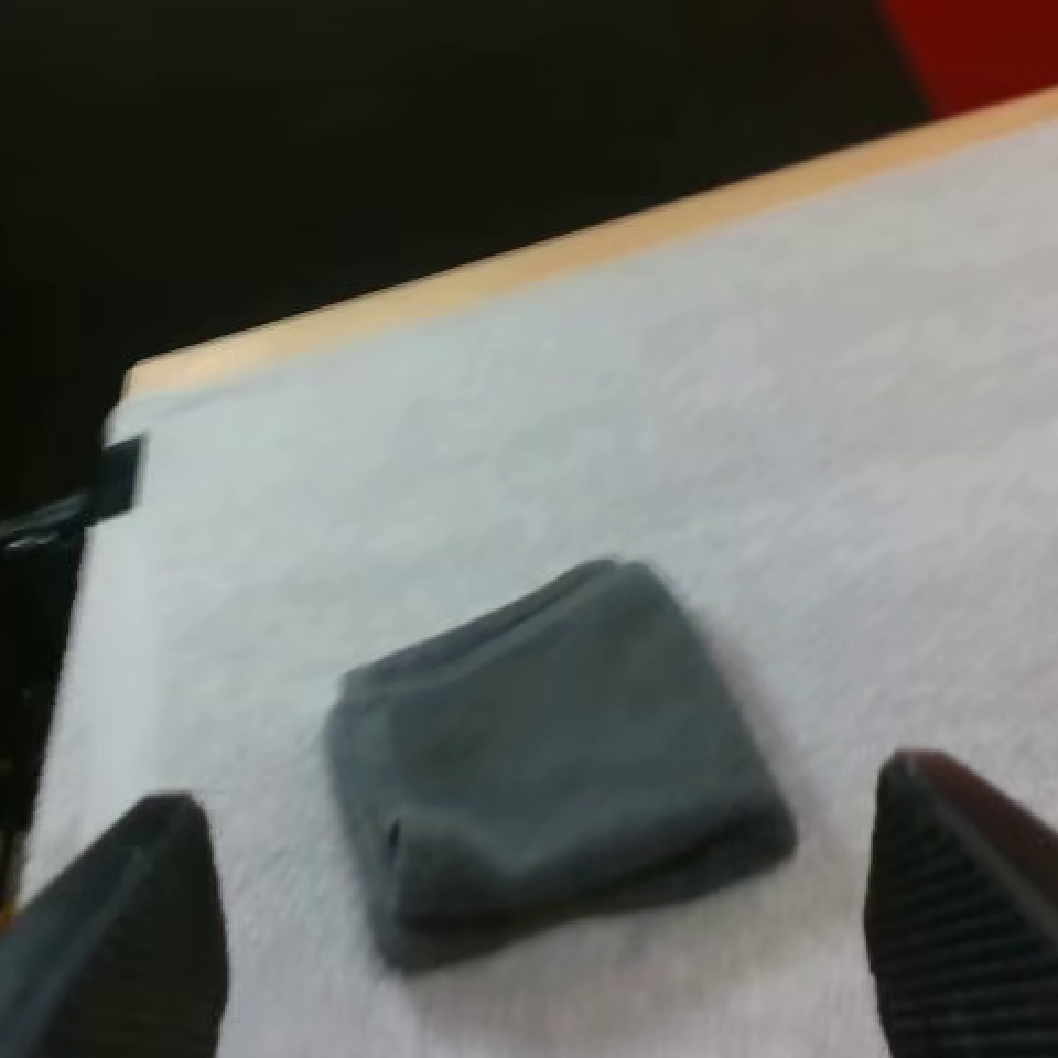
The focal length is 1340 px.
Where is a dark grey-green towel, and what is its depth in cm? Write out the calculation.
Position in the image: (552, 761)
Opposite edges: (358, 863), (725, 691)
Size in pixels = √((725 - 358)² + (863 - 691)²) = 405 px
Actual size ≈ 15.2 cm
Distance from the camera = focal length · actual size / size in pixels = 1340 · 15.2 / 405 = 50.3 cm
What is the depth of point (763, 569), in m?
0.57
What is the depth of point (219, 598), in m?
0.66
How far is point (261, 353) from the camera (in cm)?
82.8
